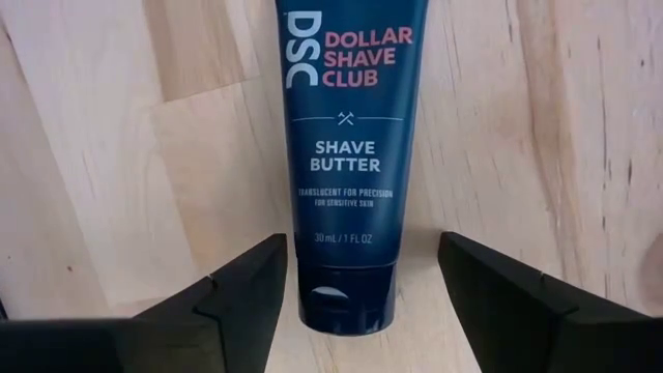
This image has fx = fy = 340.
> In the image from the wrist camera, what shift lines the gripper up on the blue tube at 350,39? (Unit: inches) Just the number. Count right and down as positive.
[-0.3, -2.4]
